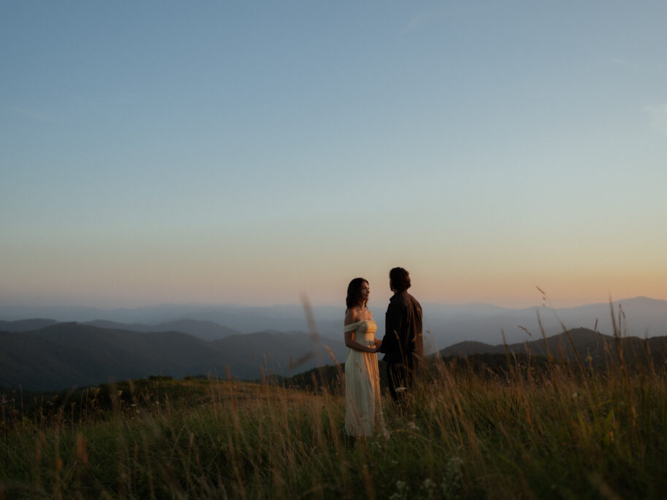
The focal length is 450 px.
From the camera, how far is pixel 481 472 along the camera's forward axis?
2.50 meters

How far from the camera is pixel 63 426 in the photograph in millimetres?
6748

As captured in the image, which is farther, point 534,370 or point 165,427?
point 165,427

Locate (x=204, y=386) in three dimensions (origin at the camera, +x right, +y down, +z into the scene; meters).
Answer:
(-7.10, 7.57, 24.79)

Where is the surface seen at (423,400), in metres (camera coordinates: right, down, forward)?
(0.97, 1.64, 4.87)

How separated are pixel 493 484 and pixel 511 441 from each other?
2.82 feet

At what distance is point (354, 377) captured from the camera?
5.74m

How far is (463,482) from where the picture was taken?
8.04ft

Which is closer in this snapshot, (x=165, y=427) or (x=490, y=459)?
(x=490, y=459)

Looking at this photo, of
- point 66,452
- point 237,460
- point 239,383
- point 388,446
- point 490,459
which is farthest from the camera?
point 239,383

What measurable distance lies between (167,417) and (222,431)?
155cm

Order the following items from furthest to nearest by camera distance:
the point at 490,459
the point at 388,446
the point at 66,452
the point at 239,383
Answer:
the point at 239,383, the point at 66,452, the point at 388,446, the point at 490,459

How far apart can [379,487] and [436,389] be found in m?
2.43

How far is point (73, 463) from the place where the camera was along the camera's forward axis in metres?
4.91

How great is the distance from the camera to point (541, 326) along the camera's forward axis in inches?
114

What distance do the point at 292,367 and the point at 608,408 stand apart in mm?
2376

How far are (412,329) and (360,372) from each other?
1060 millimetres

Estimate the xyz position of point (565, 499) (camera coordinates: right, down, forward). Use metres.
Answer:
(1.02, 1.10, 1.97)

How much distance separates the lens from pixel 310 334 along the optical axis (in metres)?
2.89

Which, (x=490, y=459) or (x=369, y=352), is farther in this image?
(x=369, y=352)

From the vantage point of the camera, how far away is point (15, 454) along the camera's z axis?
568cm

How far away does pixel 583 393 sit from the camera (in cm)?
326

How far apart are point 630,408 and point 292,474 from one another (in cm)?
222
